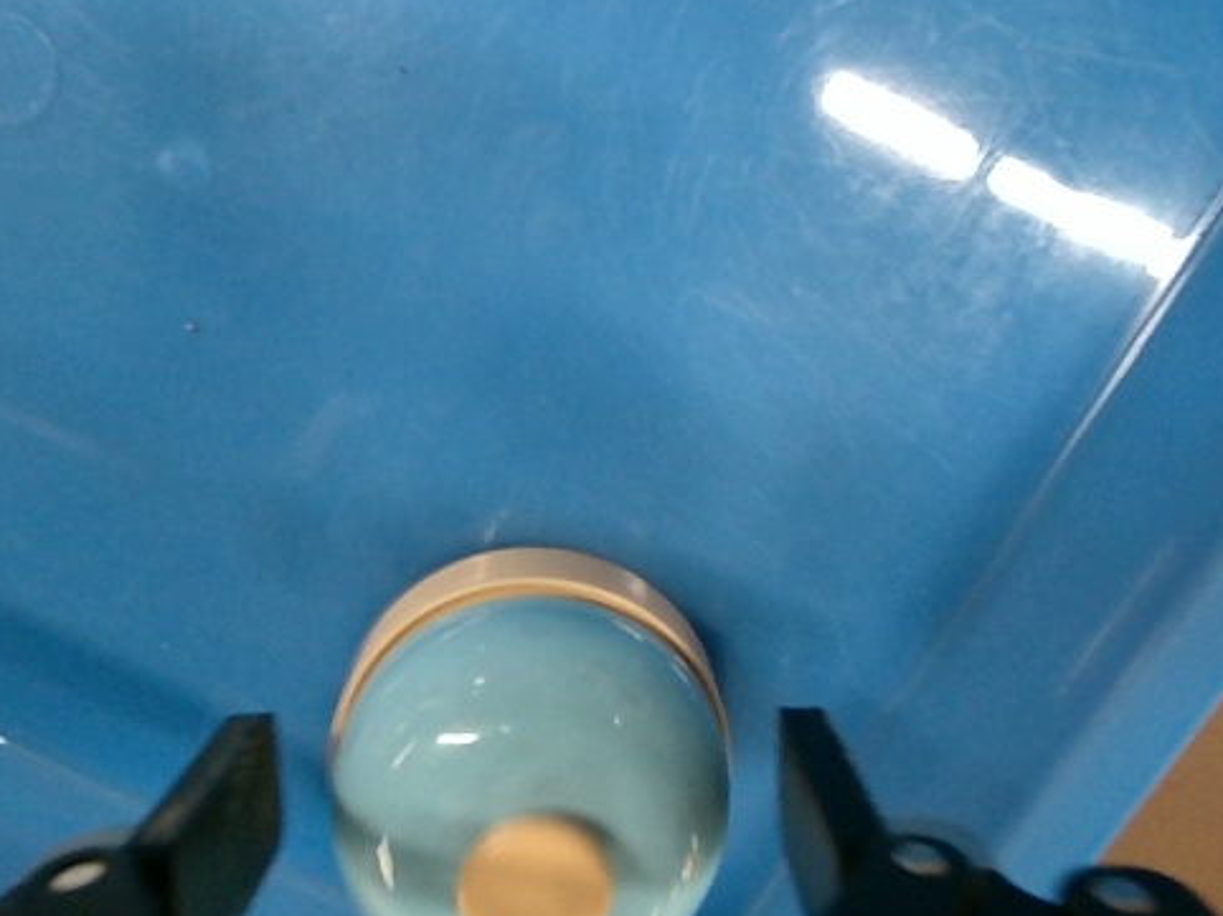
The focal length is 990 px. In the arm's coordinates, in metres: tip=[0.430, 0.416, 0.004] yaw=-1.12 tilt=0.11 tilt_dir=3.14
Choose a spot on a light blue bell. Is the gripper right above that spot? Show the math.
Light blue bell: at (529, 787)
Where the gripper would land: (527, 739)
Gap right in the image ≈ 0.004 m
Gap up in the image ≈ 0.013 m (measured in the arm's xy plane; from this camera angle, the point appears below the landing spot)
Image right, in the arm's axes = (cos(yaw), sin(yaw)) = (cos(-1.12), sin(-1.12)) = (0.436, -0.900)
Image up, in the arm's axes = (-sin(yaw), cos(yaw)) = (0.900, 0.436)
Move = gap right × image right + gap up × image up = 0.004 × (0.436, -0.900) + 0.013 × (0.900, 0.436) = (0.013, 0.002) m
Goal = tip + move = (0.430, 0.416) + (0.013, 0.002) = (0.443, 0.418) m
Distance to move = √(0.013² + 0.002²) = 0.013 m
Lined up (within 0.02 m)? 0.013 < 0.02, so yes
